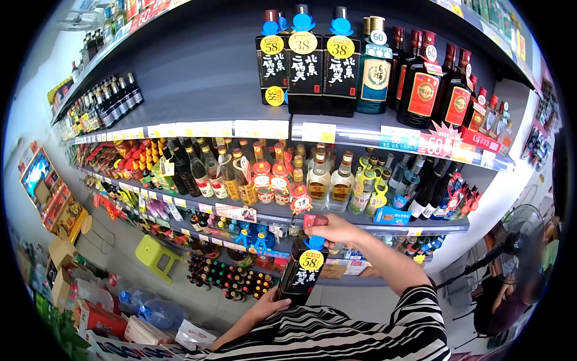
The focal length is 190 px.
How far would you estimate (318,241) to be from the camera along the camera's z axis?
1.257ft

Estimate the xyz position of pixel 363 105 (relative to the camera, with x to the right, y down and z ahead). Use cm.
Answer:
(19.8, -17.6, 41.5)

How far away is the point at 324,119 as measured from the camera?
397 millimetres

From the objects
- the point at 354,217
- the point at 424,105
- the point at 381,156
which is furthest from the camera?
the point at 354,217

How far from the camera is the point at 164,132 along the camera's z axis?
0.468 meters

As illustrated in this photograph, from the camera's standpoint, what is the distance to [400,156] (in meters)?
0.591

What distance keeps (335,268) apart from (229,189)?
828mm

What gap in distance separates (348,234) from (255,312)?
0.309 metres

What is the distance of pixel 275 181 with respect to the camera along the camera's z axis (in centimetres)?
62.6

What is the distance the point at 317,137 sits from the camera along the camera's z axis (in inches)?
15.60

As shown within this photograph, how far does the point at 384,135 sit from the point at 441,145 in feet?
0.562

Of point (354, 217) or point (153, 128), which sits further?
point (354, 217)

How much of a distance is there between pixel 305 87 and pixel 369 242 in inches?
14.01

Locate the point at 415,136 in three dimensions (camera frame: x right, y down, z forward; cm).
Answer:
(30.3, -9.0, 34.6)

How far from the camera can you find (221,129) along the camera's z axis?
43.6 cm

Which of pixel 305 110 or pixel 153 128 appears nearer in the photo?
pixel 305 110

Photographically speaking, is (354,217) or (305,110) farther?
(354,217)

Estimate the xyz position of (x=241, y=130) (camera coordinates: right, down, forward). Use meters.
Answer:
(-0.106, -0.107, 0.429)

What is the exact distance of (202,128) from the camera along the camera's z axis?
444 mm

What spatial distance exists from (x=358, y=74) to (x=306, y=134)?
178 mm

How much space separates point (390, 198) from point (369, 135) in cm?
43.1

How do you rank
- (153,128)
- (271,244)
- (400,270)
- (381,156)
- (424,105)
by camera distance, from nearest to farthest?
(400,270)
(424,105)
(153,128)
(381,156)
(271,244)

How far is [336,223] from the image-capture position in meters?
0.371
